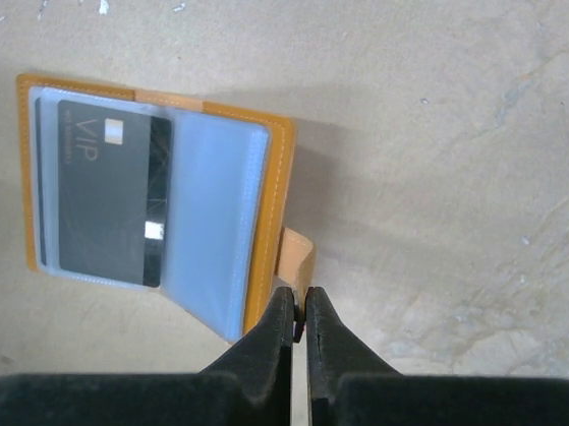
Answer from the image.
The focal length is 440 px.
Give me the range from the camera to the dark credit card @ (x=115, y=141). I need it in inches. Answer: 8.0 in.
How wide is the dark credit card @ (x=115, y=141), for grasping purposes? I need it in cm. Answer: 5.4 cm.
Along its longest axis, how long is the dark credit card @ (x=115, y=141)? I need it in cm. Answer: 8.4 cm.
